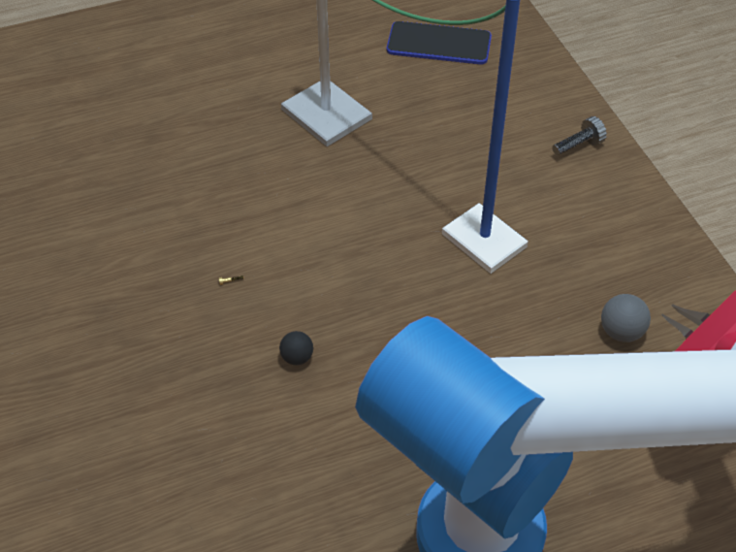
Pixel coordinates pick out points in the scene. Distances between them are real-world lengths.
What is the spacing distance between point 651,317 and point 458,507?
0.42 metres

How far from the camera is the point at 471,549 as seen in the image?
111.8cm

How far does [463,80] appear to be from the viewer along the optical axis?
1627 mm

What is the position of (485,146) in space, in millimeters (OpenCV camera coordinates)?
(161, -179, 1541)

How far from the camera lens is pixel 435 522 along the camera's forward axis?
1.15 m

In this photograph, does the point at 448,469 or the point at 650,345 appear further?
the point at 650,345

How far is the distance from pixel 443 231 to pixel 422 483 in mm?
358

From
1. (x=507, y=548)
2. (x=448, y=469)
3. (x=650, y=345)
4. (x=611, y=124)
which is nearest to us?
(x=448, y=469)

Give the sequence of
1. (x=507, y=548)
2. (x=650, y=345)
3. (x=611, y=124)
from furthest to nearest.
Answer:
1. (x=611, y=124)
2. (x=650, y=345)
3. (x=507, y=548)

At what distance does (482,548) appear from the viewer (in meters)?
1.11

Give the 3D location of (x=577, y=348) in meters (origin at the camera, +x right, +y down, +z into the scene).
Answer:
(0.248, 0.086, 1.326)

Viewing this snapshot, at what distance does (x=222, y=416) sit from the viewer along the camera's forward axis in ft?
4.16

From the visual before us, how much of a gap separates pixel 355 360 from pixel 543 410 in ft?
1.57

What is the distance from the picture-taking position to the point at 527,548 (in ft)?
3.70

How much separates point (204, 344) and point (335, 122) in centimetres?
39.6

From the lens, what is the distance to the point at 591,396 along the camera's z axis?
873 millimetres

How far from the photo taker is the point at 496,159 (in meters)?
1.31

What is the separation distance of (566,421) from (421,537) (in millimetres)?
328

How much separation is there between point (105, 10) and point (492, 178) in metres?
0.74

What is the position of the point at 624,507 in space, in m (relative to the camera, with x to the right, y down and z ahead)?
(0.273, 0.248, 1.195)

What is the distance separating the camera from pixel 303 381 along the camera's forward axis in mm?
1298

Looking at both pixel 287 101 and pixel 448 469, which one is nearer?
pixel 448 469
